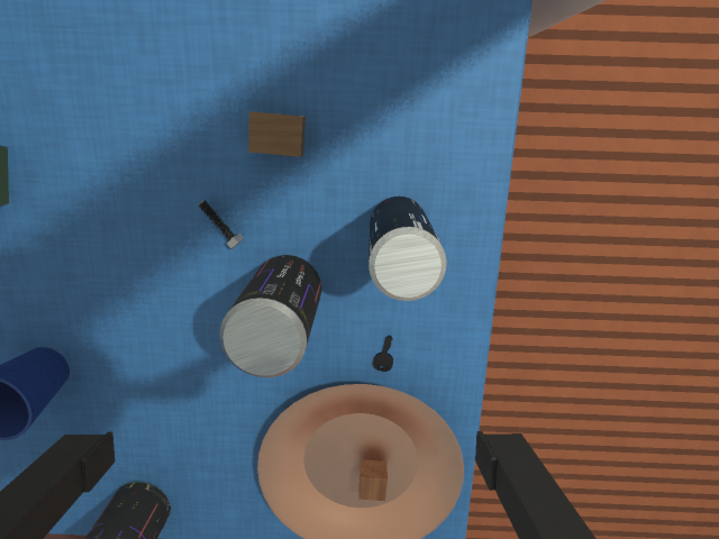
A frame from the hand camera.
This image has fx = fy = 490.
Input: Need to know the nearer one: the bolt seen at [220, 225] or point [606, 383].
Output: The bolt seen at [220, 225]
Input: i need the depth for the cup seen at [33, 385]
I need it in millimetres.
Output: About 451mm
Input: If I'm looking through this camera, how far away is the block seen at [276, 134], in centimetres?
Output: About 41.6cm
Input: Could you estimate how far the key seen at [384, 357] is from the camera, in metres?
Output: About 0.496m
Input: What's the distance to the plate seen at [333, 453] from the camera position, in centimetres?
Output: About 53.2cm
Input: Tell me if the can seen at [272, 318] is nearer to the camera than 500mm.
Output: Yes
